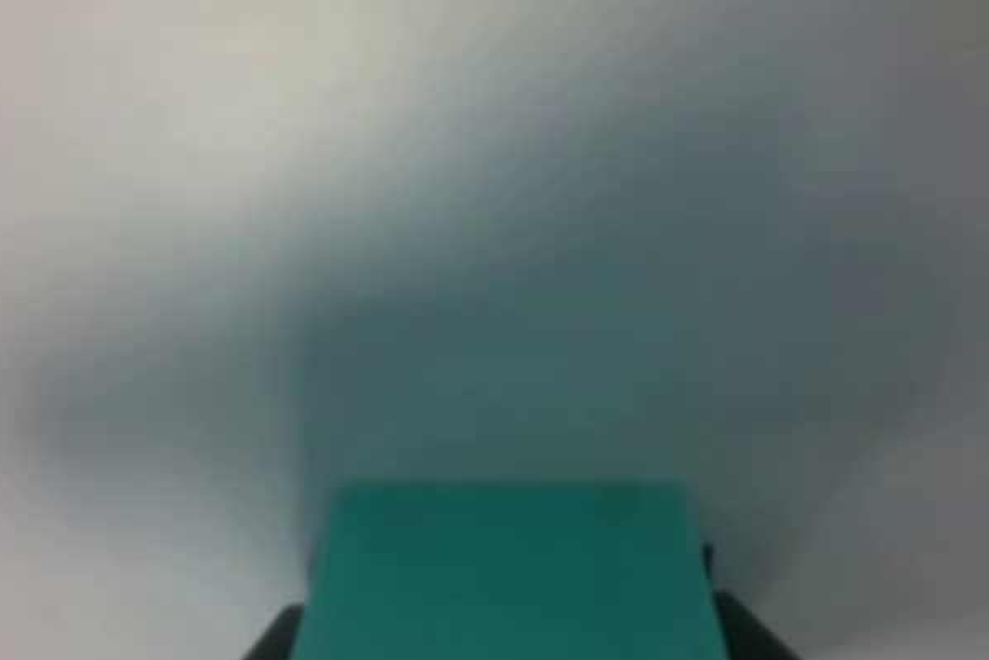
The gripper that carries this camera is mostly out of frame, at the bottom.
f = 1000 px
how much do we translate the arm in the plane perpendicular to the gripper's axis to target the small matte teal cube 0.1 cm right and 1.4 cm up
